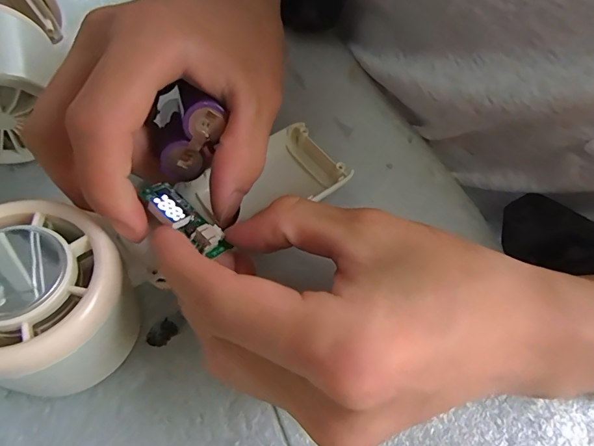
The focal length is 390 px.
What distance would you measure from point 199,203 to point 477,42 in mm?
149

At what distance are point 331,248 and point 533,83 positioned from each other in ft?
0.361

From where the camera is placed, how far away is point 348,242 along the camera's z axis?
0.406 feet

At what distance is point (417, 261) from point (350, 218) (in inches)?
1.03

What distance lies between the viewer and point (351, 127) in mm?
227

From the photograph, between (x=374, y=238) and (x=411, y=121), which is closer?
(x=374, y=238)

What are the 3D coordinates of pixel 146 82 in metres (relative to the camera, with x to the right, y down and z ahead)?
(-0.047, -0.044, 0.122)

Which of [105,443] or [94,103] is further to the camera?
[105,443]

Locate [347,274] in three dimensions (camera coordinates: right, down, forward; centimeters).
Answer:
(1.5, 1.5, 11.8)

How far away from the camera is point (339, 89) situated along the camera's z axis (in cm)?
24.3

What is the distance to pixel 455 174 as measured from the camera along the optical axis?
215 mm

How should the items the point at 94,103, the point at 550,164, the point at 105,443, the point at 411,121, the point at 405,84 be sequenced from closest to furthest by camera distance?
1. the point at 94,103
2. the point at 105,443
3. the point at 550,164
4. the point at 405,84
5. the point at 411,121

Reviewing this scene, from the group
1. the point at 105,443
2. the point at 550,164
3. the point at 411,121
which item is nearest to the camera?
the point at 105,443

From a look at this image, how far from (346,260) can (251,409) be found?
2.90 inches

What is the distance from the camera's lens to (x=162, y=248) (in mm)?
123

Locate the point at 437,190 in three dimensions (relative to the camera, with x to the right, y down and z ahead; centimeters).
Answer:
(7.6, -1.7, 21.0)

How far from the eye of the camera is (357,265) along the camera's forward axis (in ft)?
0.385

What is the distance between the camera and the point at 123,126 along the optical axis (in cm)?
11.7

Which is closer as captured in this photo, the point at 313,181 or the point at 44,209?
the point at 44,209

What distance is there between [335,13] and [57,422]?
25.3 cm

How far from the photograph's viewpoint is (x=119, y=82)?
0.381 ft

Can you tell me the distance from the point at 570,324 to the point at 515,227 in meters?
0.077

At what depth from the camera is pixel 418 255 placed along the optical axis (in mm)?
117
